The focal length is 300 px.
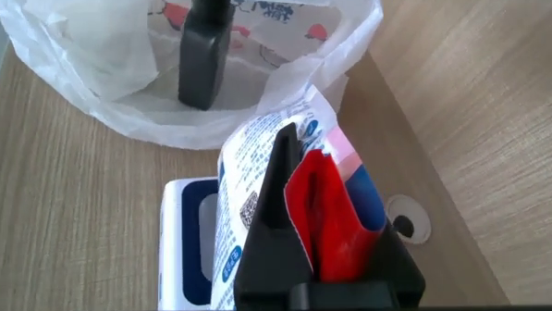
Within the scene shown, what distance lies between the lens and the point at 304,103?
0.133 meters

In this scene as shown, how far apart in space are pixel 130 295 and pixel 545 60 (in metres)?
0.401

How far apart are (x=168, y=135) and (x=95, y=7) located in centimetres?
18.0

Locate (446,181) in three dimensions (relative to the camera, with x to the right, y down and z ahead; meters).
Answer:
(0.209, 0.032, 0.367)

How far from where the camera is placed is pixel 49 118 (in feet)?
0.909

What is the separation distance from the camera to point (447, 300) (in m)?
0.297

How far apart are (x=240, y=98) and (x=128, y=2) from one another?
0.159m

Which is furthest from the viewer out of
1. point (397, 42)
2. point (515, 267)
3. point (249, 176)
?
point (397, 42)

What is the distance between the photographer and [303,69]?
0.350 m

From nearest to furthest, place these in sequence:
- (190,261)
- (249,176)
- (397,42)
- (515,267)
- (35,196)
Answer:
(249,176), (190,261), (35,196), (515,267), (397,42)

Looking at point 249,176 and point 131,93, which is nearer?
point 249,176

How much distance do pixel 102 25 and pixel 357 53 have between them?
0.273 metres

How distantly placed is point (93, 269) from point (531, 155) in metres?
0.390

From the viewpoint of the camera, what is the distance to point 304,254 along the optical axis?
73 millimetres

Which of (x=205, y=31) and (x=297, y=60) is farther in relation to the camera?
(x=297, y=60)

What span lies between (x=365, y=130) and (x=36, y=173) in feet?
1.142

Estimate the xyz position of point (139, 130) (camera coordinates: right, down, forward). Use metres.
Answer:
(-0.117, -0.021, 0.260)

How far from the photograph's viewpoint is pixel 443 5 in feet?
1.193

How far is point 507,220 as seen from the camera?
0.302 metres

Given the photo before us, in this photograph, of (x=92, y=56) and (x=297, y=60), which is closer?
(x=92, y=56)

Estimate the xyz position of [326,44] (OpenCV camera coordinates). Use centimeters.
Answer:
(6.2, -13.3, 36.3)

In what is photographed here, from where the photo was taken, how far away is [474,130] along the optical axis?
0.332m

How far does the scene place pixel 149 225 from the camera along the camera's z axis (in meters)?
0.253
